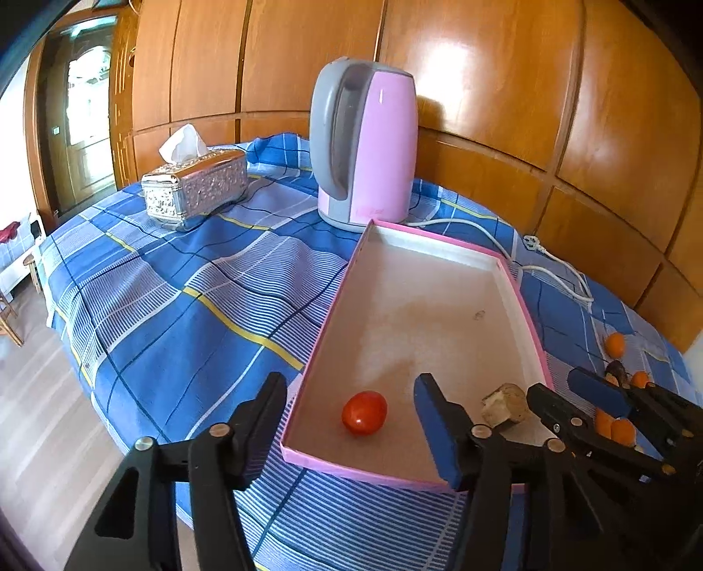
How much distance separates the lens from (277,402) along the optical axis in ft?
0.316

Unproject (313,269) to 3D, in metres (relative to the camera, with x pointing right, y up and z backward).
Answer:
(-0.038, 0.039, -0.285)

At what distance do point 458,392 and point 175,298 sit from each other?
27.1 centimetres

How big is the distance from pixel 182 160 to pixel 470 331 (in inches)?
18.25

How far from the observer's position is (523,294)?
30.9 centimetres

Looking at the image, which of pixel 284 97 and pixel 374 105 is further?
pixel 284 97

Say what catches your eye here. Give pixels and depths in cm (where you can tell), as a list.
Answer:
- wooden door (88, 132)
- blue checked cloth (184, 299): 22.6 cm

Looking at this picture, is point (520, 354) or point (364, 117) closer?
point (520, 354)

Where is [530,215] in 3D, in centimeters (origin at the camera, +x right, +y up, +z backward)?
(36.0, 18.0, -42.5)

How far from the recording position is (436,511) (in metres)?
0.120

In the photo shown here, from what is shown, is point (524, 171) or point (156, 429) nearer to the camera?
point (156, 429)

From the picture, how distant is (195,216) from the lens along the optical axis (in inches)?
13.69

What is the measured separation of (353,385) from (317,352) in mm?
35

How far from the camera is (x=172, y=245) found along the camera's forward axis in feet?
1.018

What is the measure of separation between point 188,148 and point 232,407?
0.396 m

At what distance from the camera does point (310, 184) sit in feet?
1.615

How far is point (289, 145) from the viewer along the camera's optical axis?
0.534 m

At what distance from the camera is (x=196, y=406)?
153mm
